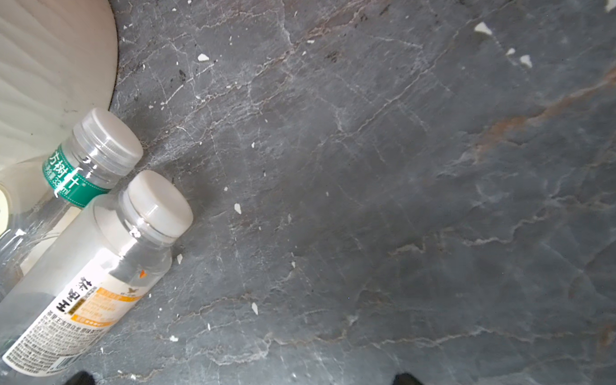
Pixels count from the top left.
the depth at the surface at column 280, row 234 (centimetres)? 18 cm
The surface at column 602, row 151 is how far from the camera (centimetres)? 16 cm
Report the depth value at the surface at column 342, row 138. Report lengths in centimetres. 18 cm
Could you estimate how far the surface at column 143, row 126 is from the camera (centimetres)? 21 cm
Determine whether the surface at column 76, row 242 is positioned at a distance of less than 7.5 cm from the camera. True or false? False
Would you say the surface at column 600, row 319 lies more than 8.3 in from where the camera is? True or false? False
